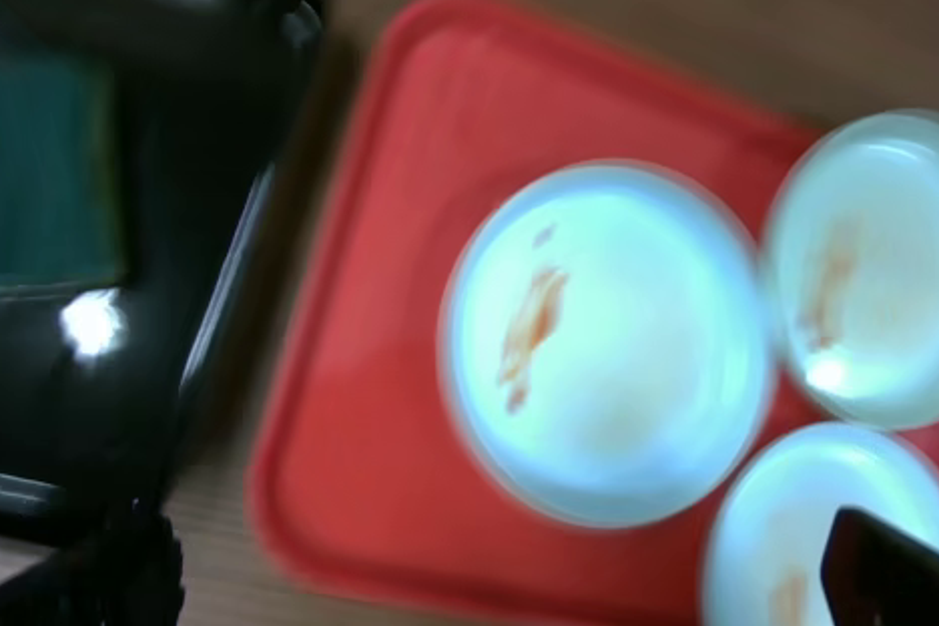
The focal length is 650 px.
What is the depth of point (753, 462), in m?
0.362
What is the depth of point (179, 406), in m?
0.289
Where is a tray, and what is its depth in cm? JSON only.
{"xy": [502, 99], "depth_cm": 34.1}
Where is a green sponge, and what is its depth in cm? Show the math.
Position in the image: (21, 109)
Edge pixels: (16, 58), (34, 293)
Apparent size = √((34 − 16)² + (293 − 58)²) = 236 px
Real size ≈ 9.3 cm
Depth = focal length × real size / apparent size = 650 × 9.3 / 236 = 25.6 cm
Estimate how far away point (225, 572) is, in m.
0.293
